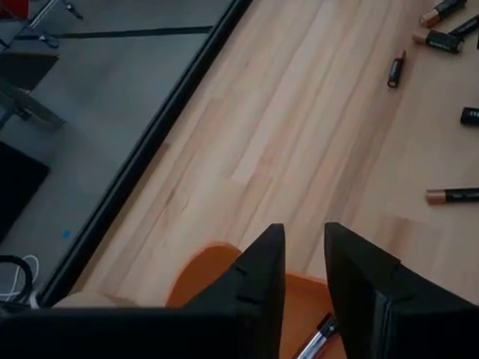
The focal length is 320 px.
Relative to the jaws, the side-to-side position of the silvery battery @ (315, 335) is 2 cm right.
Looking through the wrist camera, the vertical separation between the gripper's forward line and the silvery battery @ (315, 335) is 12 cm down.
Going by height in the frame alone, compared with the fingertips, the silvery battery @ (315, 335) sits lower.
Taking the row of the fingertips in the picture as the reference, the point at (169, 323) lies below it.
